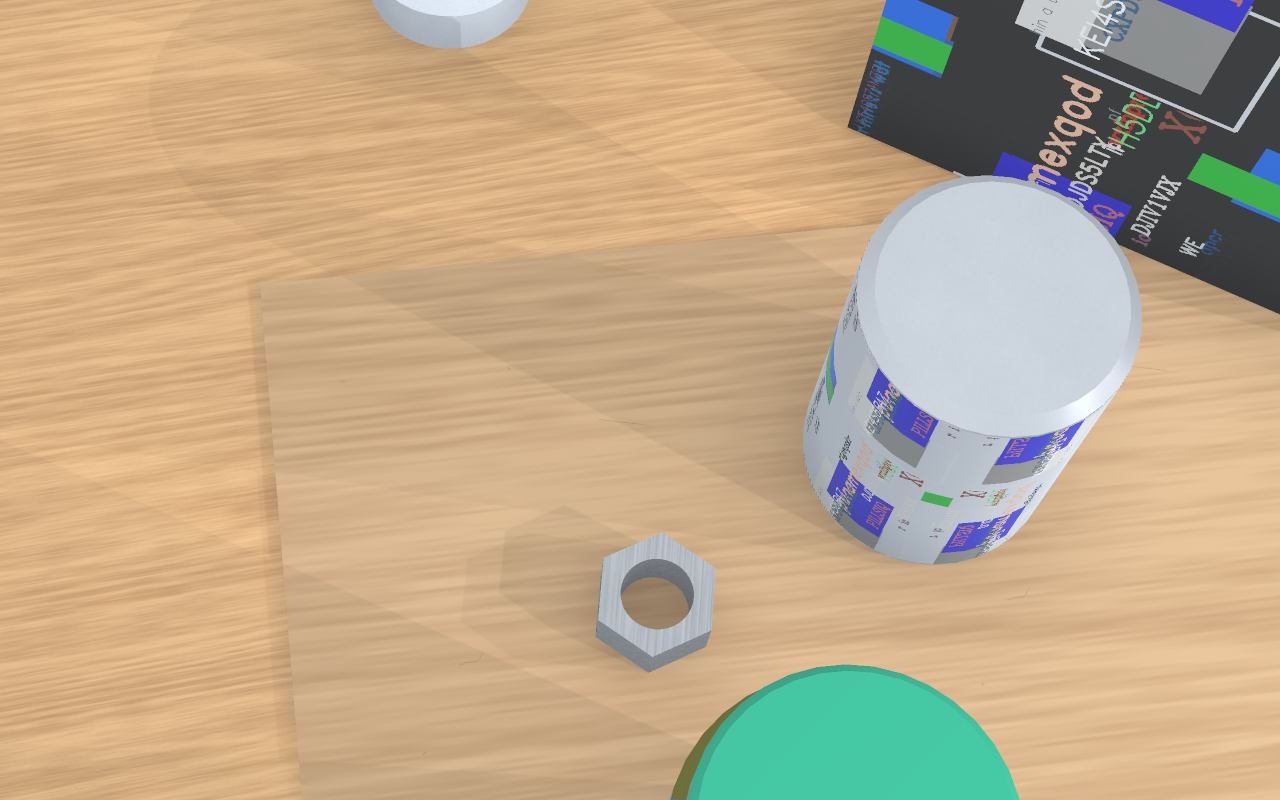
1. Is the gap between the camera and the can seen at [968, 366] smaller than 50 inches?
yes
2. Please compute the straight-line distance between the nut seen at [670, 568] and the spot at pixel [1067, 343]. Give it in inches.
5.5 inches
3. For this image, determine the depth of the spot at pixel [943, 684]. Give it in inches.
24.4 inches
